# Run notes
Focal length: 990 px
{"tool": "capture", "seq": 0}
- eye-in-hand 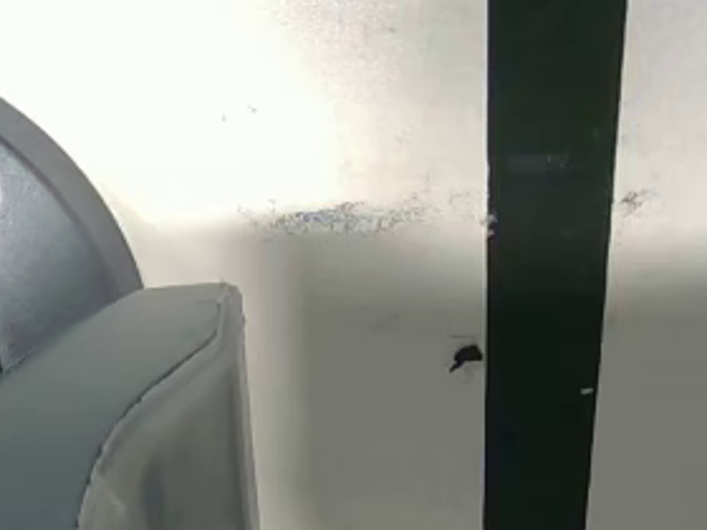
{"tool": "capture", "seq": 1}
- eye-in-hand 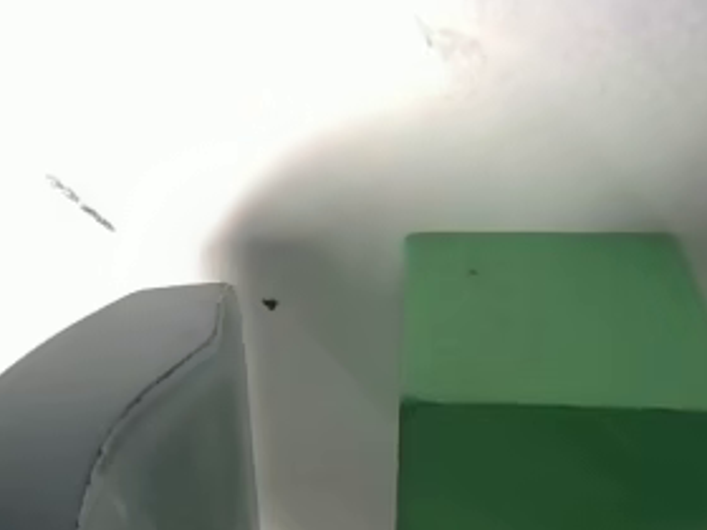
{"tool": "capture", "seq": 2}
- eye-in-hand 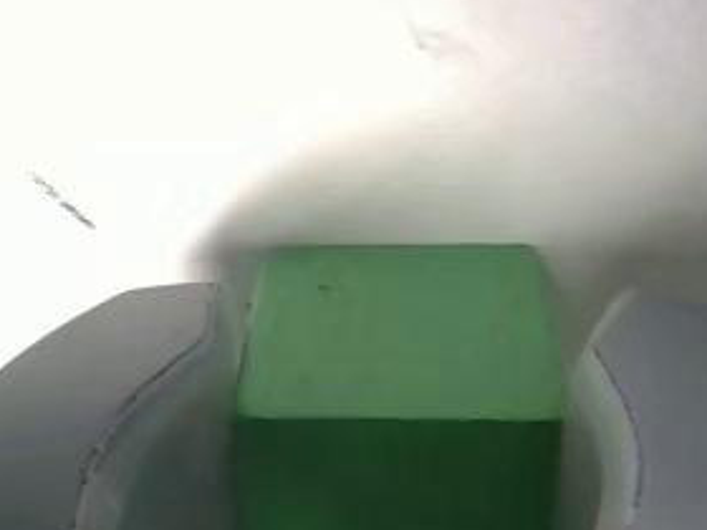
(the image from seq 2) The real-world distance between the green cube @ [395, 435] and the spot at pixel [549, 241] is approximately 5 cm.
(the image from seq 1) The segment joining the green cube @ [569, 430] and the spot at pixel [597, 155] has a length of 4 cm.
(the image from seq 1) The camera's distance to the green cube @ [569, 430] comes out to 12 cm.
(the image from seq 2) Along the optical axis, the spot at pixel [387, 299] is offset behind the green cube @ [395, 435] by 2 cm.
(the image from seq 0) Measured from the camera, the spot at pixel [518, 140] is 17 cm away.
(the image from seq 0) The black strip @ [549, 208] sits 17 cm from the camera.
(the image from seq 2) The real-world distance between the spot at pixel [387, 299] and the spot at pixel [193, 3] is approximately 5 cm.
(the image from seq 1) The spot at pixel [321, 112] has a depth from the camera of 14 cm.
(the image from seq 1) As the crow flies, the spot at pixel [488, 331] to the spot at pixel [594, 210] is 3 cm.
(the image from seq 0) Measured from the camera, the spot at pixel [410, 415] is 19 cm away.
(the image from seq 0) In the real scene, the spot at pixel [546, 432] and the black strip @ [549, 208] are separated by 5 cm, point to point.
